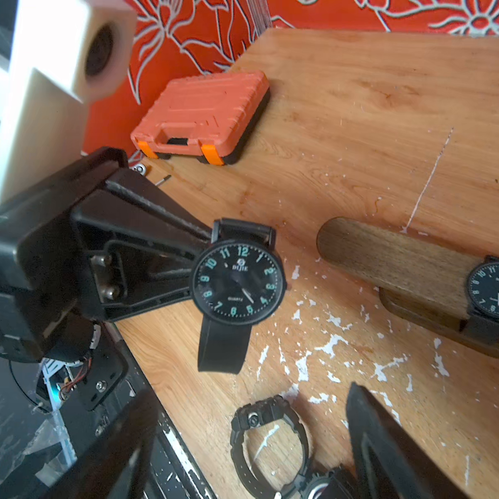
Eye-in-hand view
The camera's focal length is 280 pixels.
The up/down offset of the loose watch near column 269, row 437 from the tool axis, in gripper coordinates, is 21.3 cm down.
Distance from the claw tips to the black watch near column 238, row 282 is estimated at 3.9 cm.
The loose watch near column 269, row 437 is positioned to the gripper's right.
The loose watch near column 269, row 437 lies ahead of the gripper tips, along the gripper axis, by 11.5 cm.
